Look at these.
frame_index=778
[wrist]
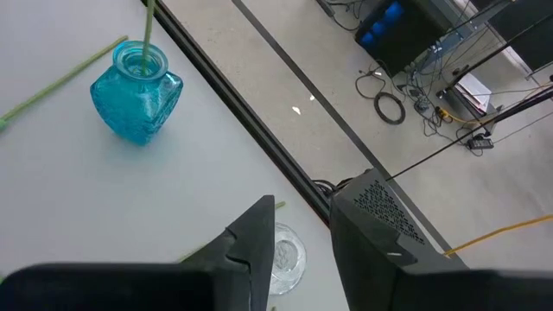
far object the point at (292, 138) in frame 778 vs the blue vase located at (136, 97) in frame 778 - The point at (292, 138) in frame 778.
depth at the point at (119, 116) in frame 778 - 28.4 cm.
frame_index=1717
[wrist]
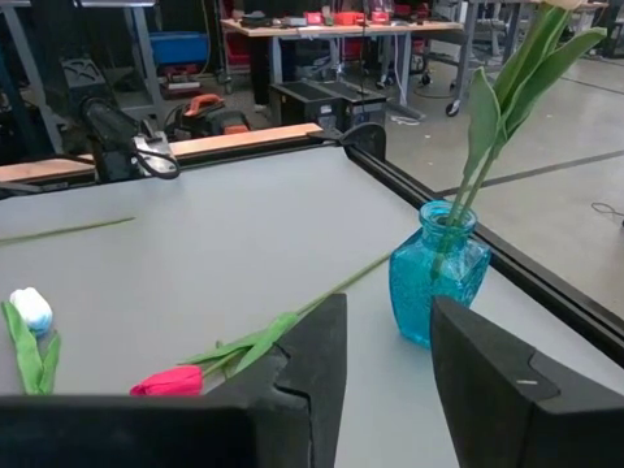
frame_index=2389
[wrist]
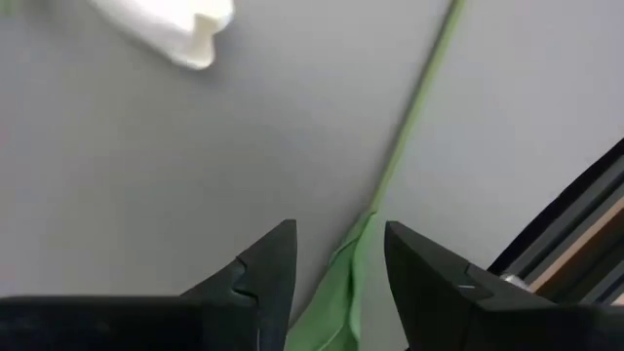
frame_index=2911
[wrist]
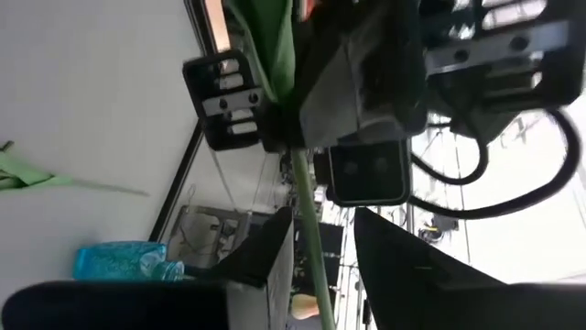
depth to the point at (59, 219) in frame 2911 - 34.3 cm.
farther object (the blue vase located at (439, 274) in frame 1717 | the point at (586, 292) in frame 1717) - The point at (586, 292) in frame 1717.
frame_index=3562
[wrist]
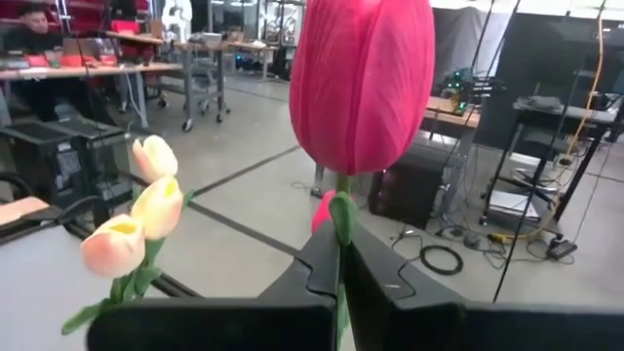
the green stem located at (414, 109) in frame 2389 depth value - 13.6 cm.
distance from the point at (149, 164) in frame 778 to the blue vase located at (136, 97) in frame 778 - 10.3 cm.
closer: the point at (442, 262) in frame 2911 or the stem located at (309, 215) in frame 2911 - The point at (442, 262) in frame 2911.
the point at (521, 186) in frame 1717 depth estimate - 244.3 cm.
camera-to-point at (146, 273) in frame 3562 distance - 24.0 cm.
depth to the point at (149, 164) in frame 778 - 34.3 cm.
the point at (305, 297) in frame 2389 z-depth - 14.7 cm.
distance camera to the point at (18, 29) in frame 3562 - 265.7 cm.
